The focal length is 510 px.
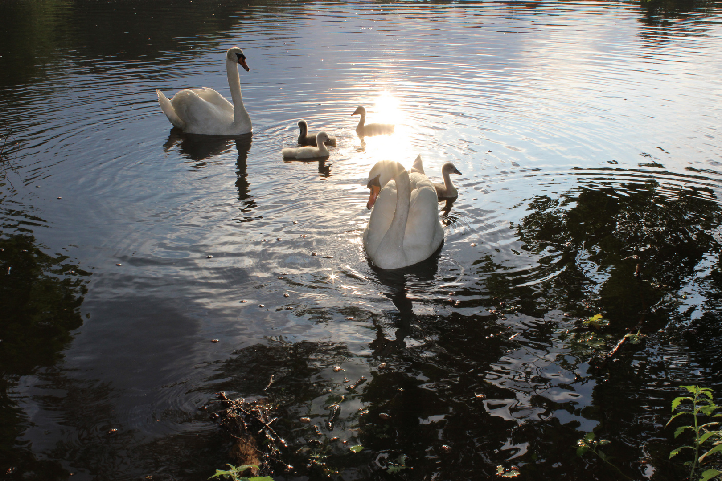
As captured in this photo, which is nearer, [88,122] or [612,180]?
[612,180]

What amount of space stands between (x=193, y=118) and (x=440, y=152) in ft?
19.1

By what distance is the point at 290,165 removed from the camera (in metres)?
10.5

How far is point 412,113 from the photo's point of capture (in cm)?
1370

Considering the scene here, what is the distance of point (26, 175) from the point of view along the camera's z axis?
9055 millimetres

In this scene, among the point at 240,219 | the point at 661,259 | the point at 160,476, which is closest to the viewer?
the point at 160,476

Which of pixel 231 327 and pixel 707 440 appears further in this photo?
pixel 231 327

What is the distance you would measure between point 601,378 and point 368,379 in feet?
6.68

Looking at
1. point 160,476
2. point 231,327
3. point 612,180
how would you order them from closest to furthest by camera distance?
point 160,476 < point 231,327 < point 612,180

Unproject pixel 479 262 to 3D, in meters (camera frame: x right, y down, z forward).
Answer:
(1.51, 0.28, 6.54)

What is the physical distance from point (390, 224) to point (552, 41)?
23.5m

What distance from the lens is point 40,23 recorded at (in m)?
27.2

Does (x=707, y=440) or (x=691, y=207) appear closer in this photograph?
(x=707, y=440)

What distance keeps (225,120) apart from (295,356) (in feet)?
29.0

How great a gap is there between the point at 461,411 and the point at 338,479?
45.4 inches

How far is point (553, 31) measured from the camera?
29453 millimetres

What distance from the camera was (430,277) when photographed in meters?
6.25

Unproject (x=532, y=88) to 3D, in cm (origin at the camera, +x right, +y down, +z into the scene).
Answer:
(546, -483, 1631)

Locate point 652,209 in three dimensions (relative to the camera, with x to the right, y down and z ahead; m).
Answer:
(4.54, -0.49, 7.96)

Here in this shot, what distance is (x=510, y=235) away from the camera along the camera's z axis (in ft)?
23.7

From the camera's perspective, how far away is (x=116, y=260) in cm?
647

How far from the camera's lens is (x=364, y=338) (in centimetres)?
508

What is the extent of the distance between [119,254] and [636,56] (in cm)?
2261
